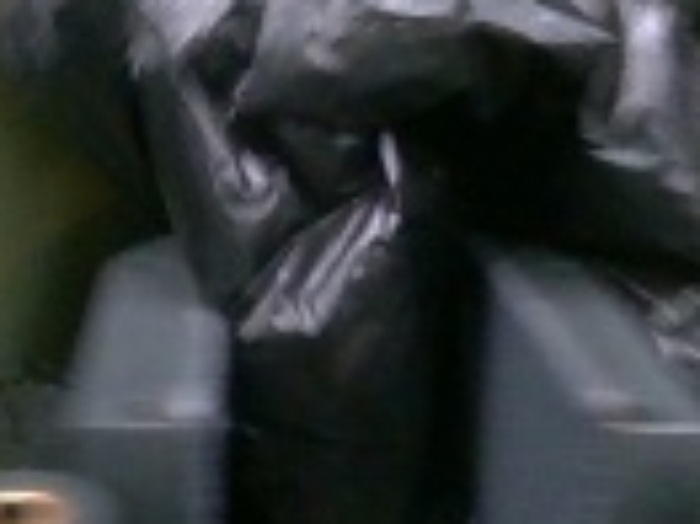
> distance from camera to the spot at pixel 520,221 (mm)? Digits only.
100
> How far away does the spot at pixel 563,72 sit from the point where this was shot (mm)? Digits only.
93
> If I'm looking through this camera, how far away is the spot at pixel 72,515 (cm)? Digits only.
6.7
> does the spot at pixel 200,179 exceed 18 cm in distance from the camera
no
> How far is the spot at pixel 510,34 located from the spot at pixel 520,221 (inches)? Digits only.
0.7
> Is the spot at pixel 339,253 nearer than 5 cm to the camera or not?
no
